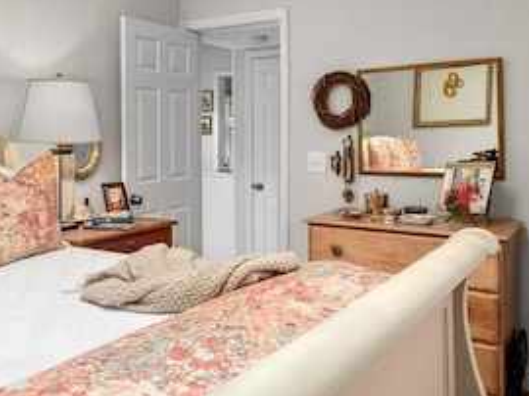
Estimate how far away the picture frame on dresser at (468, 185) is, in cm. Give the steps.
Opposite edges: (441, 188), (492, 188)
Actual size: about 26.0 cm
Apparent size = 492 - 441 = 51 px
Focal length: about 610 px
Distance from the camera = focal length * actual size / apparent size = 610 * 26.0 / 51 = 311.0 cm
